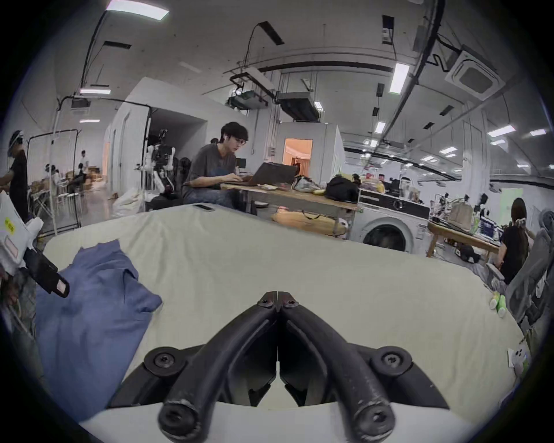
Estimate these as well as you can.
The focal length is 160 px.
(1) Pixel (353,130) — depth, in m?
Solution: 6.270 meters
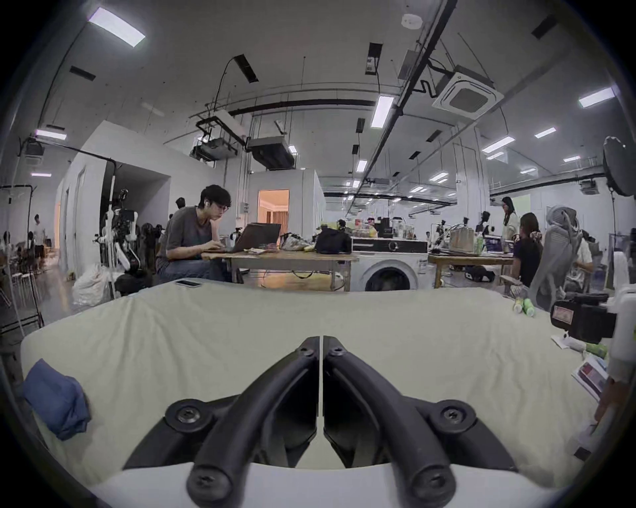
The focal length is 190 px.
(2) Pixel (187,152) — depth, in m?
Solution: 4.289 meters
